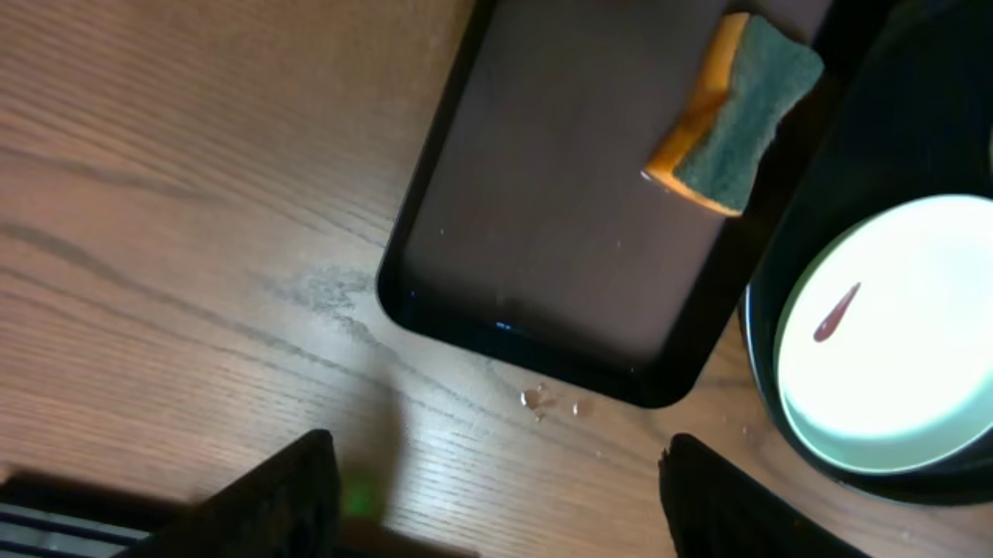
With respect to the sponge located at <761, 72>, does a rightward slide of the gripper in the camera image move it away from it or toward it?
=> toward it
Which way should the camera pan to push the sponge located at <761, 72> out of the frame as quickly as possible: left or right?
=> left
